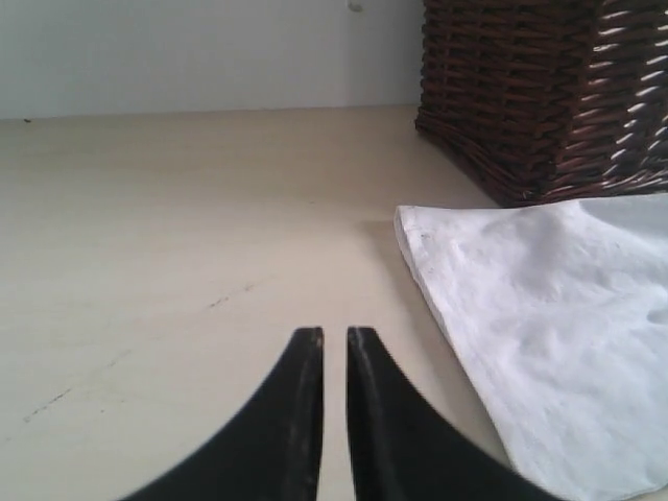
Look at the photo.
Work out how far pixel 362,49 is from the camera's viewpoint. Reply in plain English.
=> I'd estimate 0.640m.
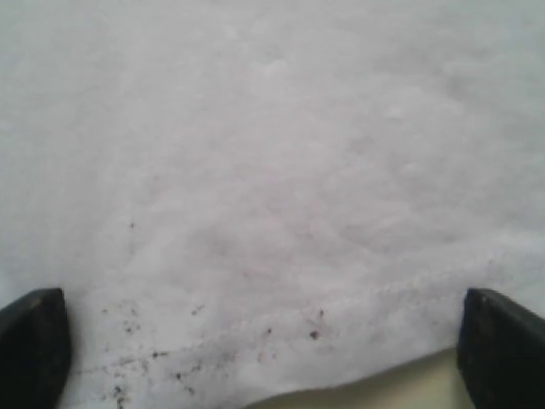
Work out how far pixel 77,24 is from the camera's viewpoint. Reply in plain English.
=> I'd estimate 0.121m.
